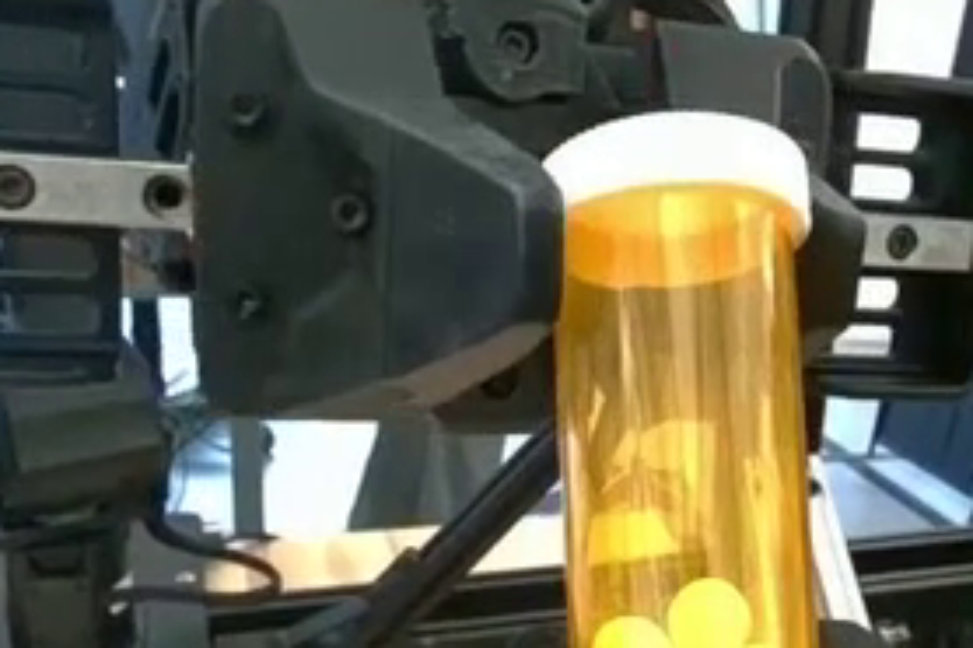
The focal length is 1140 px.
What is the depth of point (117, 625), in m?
0.54
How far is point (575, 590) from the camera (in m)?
0.10
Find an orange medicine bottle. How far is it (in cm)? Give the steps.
Location: (680, 180)
Endpoints: (566, 483), (808, 476)
Apparent size = √((808 - 566)² + (483 - 476)²) = 242 px
Real size ≈ 2.1 cm
Distance = focal length × real size / apparent size = 1140 × 2.1 / 242 = 9.9 cm
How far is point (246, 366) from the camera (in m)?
0.15
